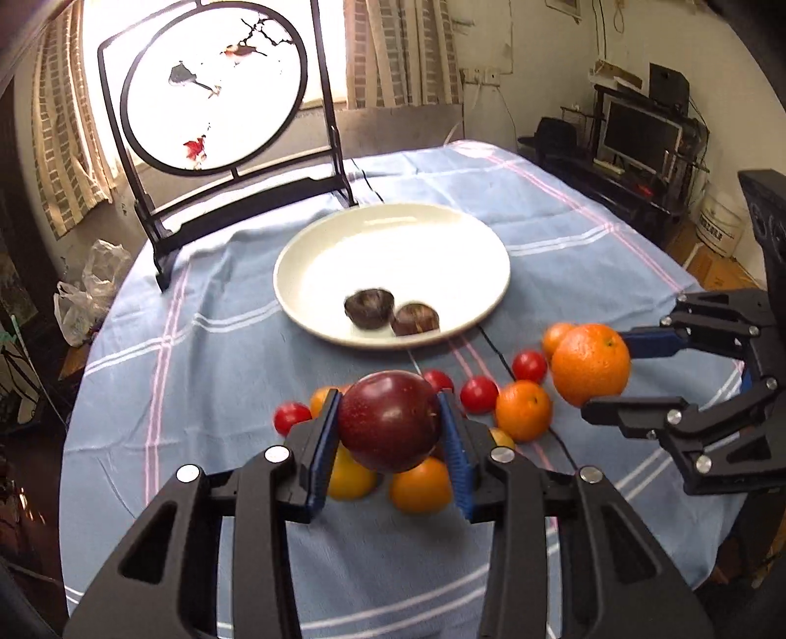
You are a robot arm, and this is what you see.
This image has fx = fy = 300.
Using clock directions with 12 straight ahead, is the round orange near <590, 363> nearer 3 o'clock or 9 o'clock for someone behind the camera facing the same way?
3 o'clock

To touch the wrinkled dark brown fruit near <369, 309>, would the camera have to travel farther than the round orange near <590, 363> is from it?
yes

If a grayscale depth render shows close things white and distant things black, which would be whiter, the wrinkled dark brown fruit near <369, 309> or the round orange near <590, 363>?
the round orange

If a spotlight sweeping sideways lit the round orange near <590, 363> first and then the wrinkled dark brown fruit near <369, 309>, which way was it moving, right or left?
left

